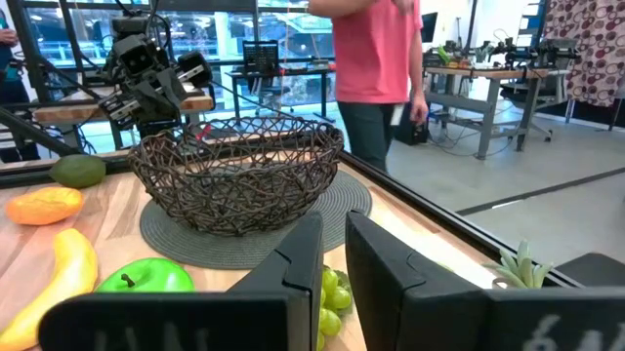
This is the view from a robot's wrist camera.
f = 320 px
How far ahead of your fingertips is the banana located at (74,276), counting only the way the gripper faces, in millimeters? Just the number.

163

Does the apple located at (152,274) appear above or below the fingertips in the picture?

below

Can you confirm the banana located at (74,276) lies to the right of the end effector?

no

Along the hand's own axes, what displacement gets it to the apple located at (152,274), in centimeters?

left by 13.6, down by 10.8, forward by 11.1

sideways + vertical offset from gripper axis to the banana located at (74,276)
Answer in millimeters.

left by 247, down by 152

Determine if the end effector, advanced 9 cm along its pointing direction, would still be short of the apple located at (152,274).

yes

